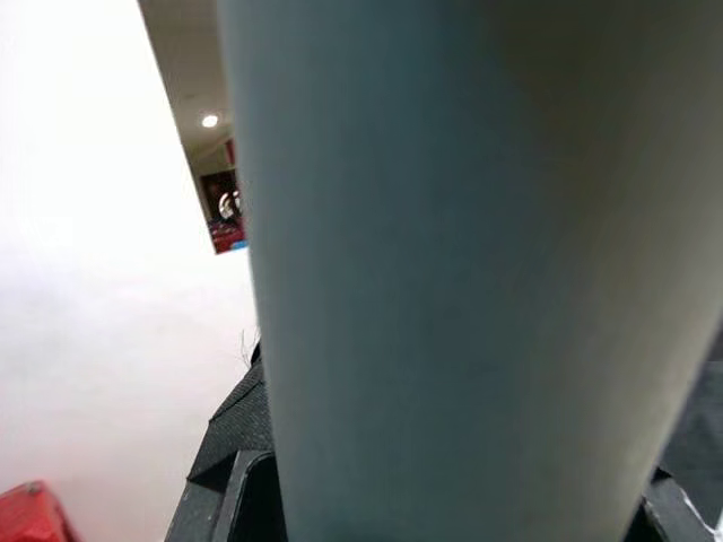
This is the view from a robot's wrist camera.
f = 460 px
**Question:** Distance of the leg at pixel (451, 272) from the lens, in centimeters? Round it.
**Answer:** The depth is 4 centimeters.

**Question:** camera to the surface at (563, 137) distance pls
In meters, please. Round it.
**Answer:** Looks like 0.04 meters.

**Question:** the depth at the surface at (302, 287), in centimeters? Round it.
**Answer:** Depth: 5 centimeters.

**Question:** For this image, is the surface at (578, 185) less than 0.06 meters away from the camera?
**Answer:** yep

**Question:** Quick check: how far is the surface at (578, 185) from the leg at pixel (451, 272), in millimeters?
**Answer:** Around 13 millimeters, point to point.

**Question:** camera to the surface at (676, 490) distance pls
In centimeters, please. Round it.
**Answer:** 7 centimeters.

